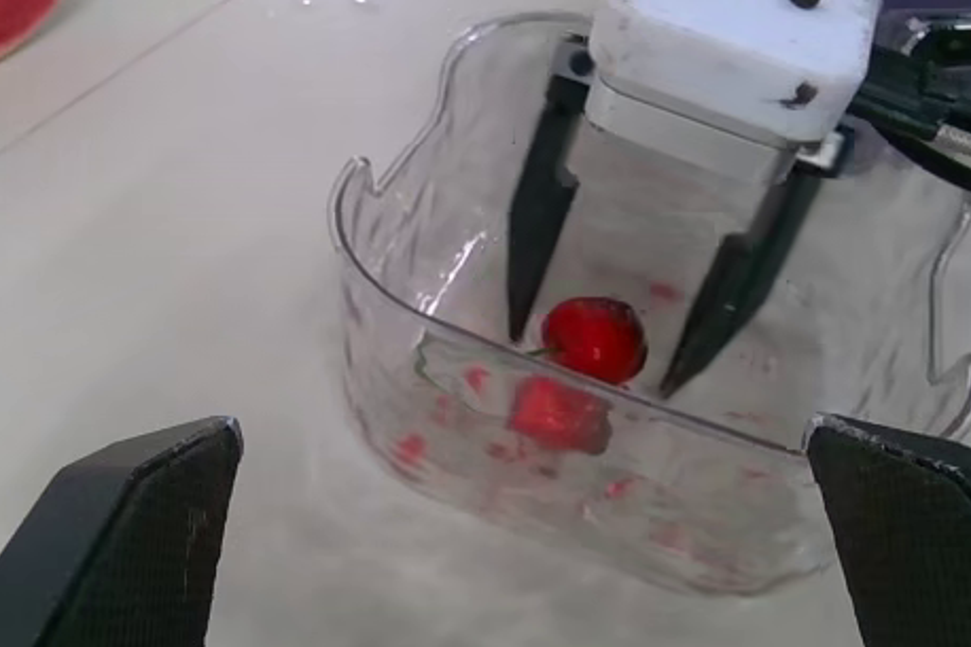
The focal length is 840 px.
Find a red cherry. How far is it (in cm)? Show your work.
Pixel: (590, 334)
Opposite edges: (543, 340), (643, 340)
Span in the image = 643 - 543 = 100 px
True span ~ 3.0 cm
Distance = focal length * true span / span in the image = 840 * 3.0 / 100 = 25.2 cm
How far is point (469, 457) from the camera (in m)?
0.235
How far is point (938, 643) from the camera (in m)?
0.075
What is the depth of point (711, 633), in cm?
21.5
